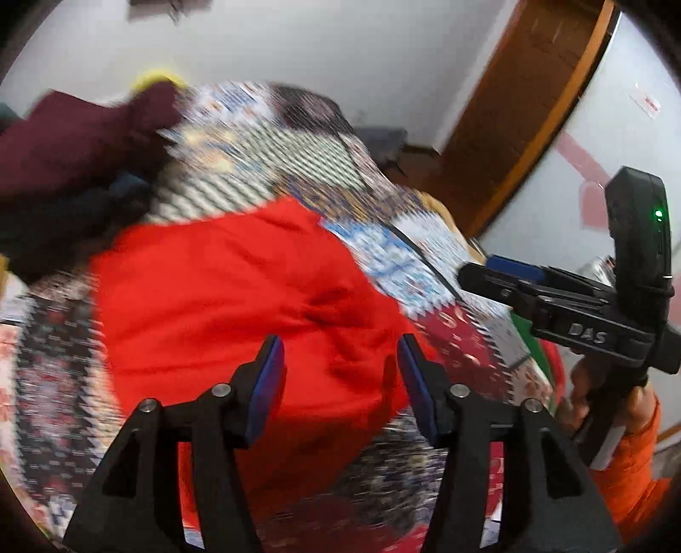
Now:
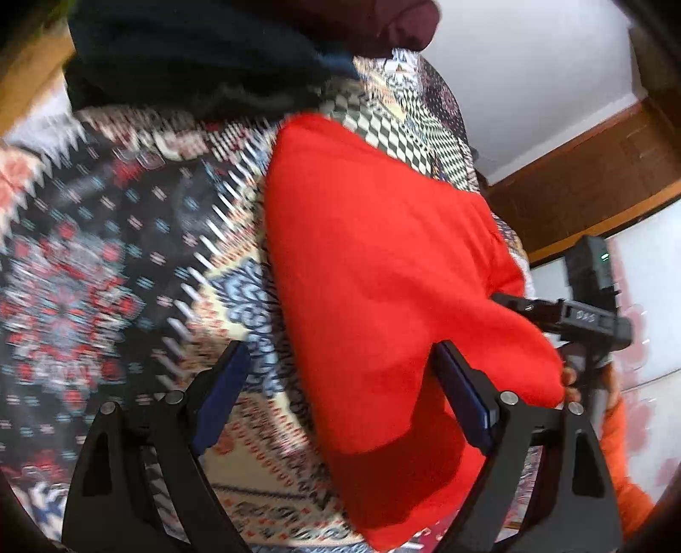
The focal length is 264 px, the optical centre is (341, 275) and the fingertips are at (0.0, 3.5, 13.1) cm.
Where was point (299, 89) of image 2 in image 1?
[119, 215]
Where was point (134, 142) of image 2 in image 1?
[56, 296]
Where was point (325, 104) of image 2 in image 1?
[151, 202]
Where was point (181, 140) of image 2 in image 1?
[79, 283]
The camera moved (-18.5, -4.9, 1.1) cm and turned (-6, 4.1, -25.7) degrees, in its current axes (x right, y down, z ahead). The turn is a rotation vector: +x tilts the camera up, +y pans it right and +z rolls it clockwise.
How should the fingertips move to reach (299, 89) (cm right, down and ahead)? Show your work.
Match in image 1: (119, 215)
Lens distortion: too large to triangulate
Estimated depth ≈ 18.0 cm
Right of the camera ≈ -3.5 cm
Down from the camera ≈ -15.8 cm
Offset = (right, down, depth) − fingertips = (-3.5, -15.8, 18.0) − (0.0, 3.5, 13.1) = (-3.5, -19.3, 4.9) cm
Between the fingers? no
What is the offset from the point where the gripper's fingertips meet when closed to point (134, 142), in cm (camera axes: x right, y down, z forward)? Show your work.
Match in image 1: (56, 296)
Lens distortion: too large to triangulate
Estimated depth ≈ 13.1 cm
Right of the camera ≈ -15.5 cm
Down from the camera ≈ -10.0 cm
Offset = (right, down, depth) − fingertips = (-15.5, -10.0, 13.1) − (0.0, 3.5, 13.1) = (-15.5, -13.5, 0.0) cm
Between the fingers? no
